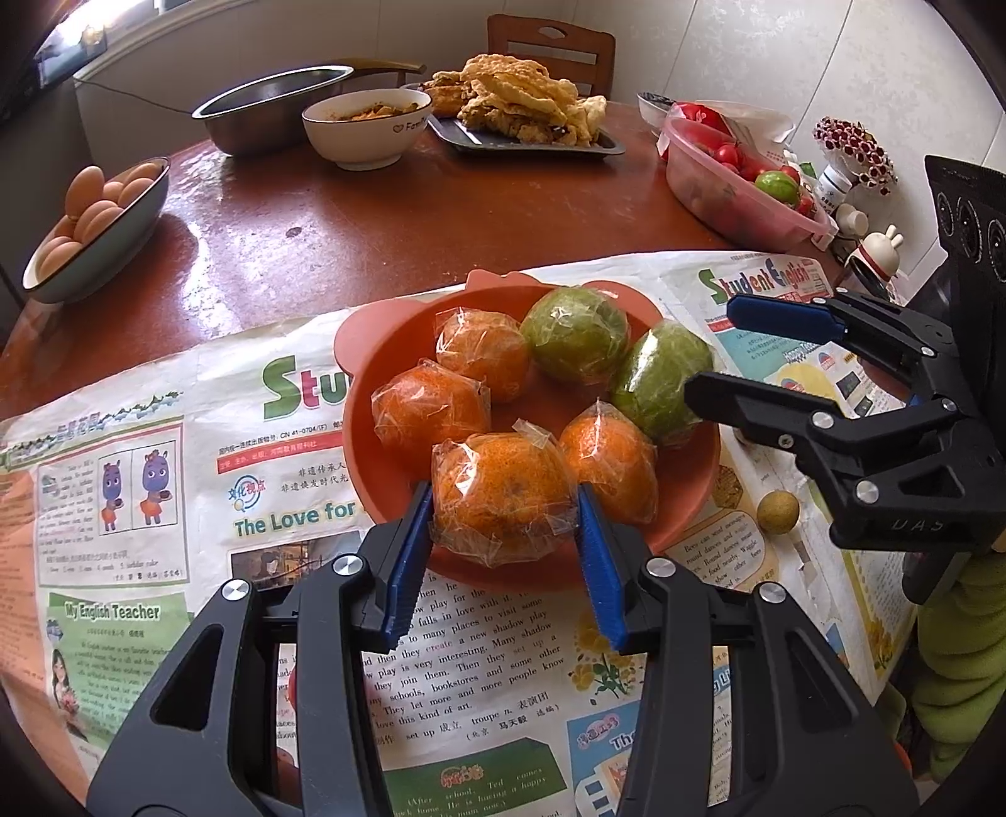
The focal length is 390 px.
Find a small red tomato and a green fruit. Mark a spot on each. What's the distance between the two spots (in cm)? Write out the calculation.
Small red tomato: at (724, 154), depth: about 31.8 cm
Green fruit: at (574, 330), depth: about 14.4 cm
Offset in the image plane: about 33.6 cm
Depth offset = 31.8 - 14.4 = 17.4 cm
Straight-line distance = sqrt(offset in the image plane^2 + depth offset^2) = sqrt(33.6^2 + 17.4^2) = 37.8 cm
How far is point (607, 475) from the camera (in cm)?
12.2
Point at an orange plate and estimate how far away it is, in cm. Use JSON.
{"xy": [385, 335], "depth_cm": 15.2}
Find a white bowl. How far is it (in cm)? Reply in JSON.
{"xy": [368, 142], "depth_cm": 24.1}
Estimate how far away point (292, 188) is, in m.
0.26
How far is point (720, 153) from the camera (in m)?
0.32
